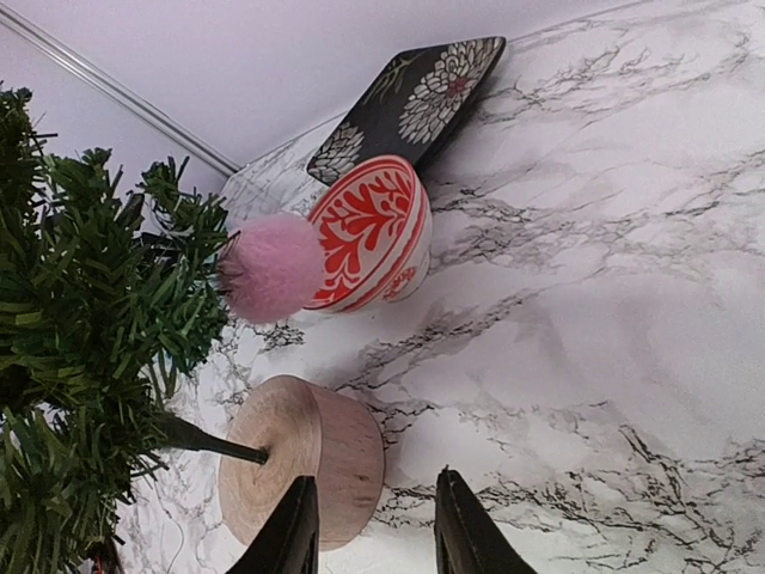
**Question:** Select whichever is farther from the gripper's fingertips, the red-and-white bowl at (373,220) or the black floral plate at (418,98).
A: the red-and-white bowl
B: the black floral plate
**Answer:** B

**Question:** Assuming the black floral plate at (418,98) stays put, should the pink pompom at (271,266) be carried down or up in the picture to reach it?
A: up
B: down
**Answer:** A

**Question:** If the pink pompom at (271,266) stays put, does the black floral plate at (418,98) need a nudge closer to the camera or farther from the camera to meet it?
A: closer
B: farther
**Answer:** A

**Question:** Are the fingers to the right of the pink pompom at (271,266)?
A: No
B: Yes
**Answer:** B

